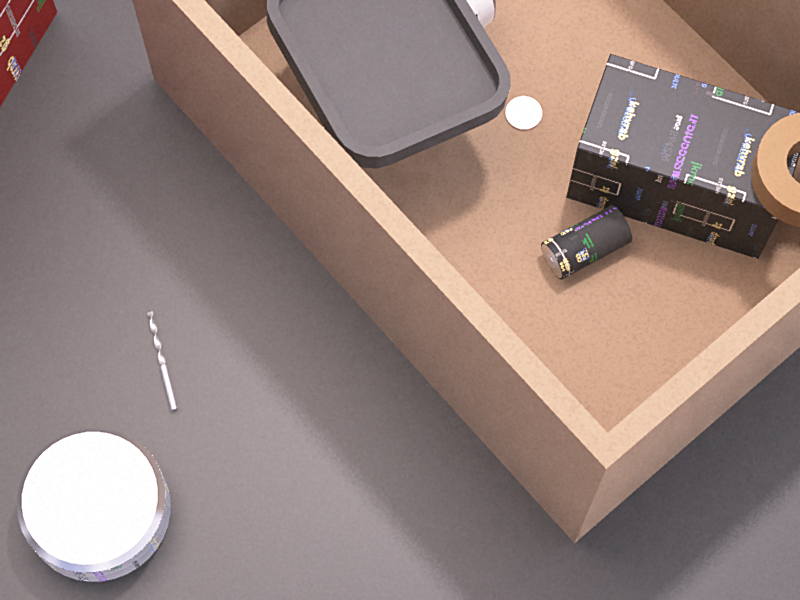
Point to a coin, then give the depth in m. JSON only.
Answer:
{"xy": [523, 113], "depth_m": 1.147}

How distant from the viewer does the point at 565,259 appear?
3.571 ft

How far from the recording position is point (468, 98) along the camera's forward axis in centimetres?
106.4

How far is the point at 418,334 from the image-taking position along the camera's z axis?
1.032m

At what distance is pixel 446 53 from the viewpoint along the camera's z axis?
1.075 metres

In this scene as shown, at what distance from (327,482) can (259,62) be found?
0.257 meters

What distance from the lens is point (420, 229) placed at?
1121 mm

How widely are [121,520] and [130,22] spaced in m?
0.341

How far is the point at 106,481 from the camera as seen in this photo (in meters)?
1.033

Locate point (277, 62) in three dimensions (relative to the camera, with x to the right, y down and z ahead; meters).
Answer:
(-0.079, -0.153, 1.161)

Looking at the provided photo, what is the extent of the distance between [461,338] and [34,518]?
0.270 m

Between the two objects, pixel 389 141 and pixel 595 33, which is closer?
pixel 389 141

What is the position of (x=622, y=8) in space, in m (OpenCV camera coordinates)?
(0.145, -0.190, 1.175)

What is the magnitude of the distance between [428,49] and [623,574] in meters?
0.330

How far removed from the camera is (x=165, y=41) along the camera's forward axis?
1.066 metres

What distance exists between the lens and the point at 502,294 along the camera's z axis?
1.107 meters

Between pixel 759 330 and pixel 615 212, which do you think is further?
pixel 615 212

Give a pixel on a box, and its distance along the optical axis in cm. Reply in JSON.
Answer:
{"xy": [676, 155], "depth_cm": 105.8}

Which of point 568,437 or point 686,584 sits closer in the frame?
point 568,437
